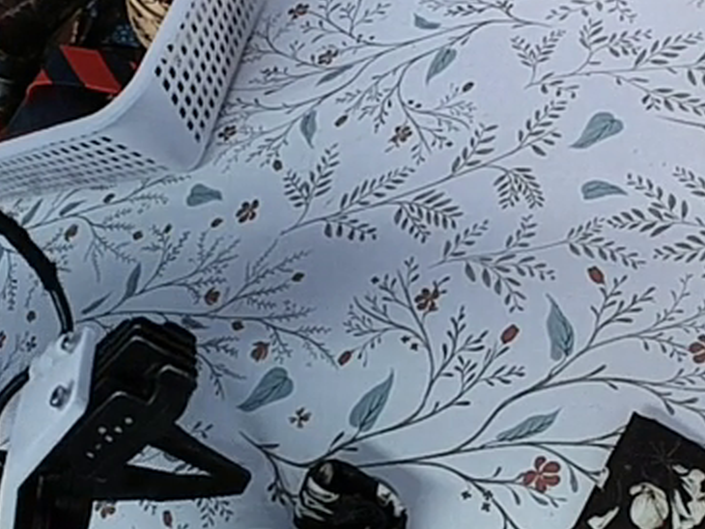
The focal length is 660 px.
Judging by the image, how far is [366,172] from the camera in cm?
38.8

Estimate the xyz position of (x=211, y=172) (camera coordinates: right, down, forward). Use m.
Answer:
(-0.097, -0.064, 0.447)

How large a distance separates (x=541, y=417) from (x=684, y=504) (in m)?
0.075

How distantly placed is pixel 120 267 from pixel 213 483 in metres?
0.208

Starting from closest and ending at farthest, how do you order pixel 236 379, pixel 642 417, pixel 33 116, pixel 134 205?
pixel 642 417, pixel 236 379, pixel 33 116, pixel 134 205

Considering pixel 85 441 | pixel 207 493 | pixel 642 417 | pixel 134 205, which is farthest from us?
pixel 134 205

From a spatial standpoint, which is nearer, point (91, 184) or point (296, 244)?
point (296, 244)

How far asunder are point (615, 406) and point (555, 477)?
4.0cm

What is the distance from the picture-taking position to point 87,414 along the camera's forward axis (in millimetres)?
174

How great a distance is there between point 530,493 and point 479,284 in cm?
10.5

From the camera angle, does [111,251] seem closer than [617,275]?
No

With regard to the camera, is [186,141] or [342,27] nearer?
[186,141]

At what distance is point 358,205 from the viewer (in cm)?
37.8

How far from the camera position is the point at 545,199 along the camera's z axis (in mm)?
329

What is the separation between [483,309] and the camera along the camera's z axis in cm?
31.5

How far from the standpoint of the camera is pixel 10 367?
1.449 feet

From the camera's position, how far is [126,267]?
0.438 m

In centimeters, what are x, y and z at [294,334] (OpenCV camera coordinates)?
(-3.1, 3.8, 35.2)

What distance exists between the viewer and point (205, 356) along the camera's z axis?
0.370m

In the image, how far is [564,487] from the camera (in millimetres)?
257

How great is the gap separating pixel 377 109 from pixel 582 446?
0.242 m

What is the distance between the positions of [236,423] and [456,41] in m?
0.275

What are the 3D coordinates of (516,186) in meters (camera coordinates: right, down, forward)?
(0.087, -0.042, 0.341)
